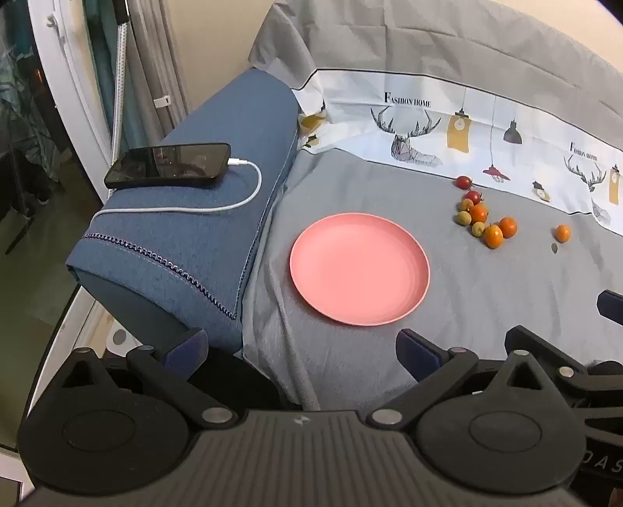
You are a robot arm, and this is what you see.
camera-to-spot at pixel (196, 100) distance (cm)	93.1
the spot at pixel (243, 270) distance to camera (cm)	37.7
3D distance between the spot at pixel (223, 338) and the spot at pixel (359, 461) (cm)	28.2
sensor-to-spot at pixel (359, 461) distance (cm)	4.6
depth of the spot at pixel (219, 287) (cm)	30.0
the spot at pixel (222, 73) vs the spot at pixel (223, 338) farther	spot at pixel (222, 73)
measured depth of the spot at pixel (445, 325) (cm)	35.9
